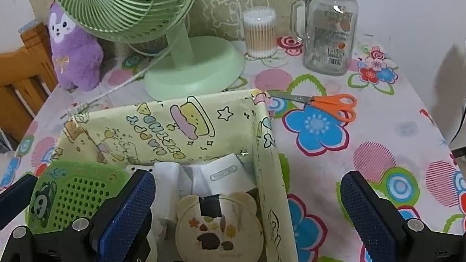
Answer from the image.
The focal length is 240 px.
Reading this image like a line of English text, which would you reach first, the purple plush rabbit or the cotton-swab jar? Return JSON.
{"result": "the purple plush rabbit"}
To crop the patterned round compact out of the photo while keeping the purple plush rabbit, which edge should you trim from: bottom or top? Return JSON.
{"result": "bottom"}
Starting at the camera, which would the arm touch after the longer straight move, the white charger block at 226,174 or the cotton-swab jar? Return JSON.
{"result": "the cotton-swab jar"}
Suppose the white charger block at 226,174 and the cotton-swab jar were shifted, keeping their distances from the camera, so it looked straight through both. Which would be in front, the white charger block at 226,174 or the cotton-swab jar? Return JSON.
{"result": "the white charger block"}
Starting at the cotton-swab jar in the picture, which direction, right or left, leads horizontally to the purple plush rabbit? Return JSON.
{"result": "left"}
